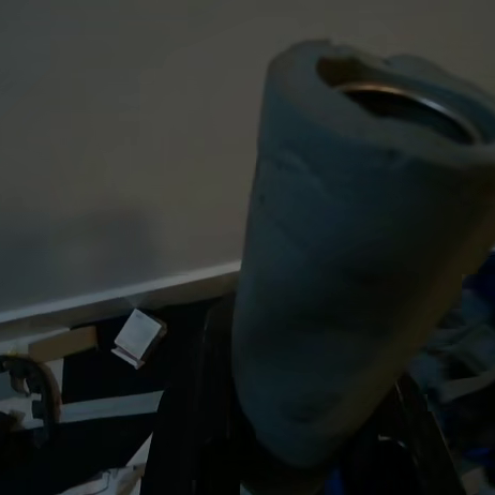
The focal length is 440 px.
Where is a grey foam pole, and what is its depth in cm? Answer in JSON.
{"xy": [312, 347], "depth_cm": 5.5}
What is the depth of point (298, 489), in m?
0.075
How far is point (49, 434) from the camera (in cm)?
67.6
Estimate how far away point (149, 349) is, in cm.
69.1
